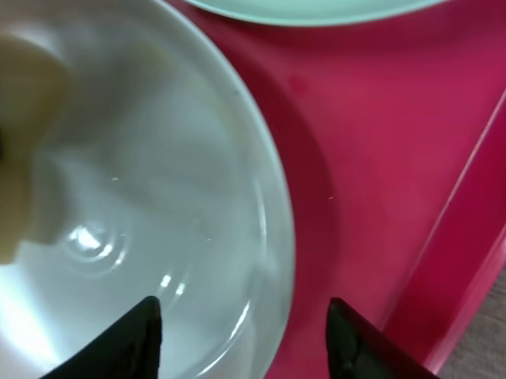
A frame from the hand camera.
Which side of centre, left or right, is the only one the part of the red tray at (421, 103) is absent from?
left
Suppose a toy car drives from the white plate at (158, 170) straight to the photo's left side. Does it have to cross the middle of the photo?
no
